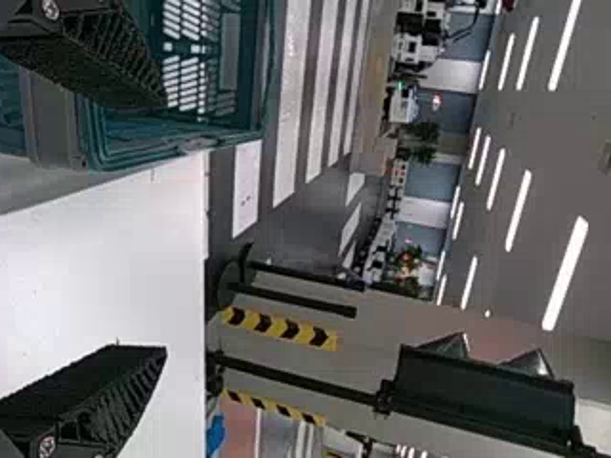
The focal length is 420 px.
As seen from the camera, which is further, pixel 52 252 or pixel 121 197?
pixel 121 197

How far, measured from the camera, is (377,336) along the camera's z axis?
270.9 centimetres

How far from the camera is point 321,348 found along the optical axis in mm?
2684

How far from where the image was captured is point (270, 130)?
3.062m

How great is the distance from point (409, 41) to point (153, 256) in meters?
8.908

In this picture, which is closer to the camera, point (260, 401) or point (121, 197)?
point (121, 197)

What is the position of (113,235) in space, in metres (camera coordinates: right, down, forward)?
(-0.242, 0.009, 0.531)

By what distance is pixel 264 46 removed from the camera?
50.2 centimetres

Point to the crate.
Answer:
[146, 159]

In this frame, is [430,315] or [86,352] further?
[430,315]

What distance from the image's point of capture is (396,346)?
2.623 meters

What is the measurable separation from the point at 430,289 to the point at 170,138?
14.557m

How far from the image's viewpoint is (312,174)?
4448 millimetres

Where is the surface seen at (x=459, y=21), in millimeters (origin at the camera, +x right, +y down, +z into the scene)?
(4904, -6618, 12922)

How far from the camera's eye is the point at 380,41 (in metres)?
6.674

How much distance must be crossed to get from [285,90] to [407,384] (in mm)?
2322

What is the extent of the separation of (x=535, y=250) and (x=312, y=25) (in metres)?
3.728

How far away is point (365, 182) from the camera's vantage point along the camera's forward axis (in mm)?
9191
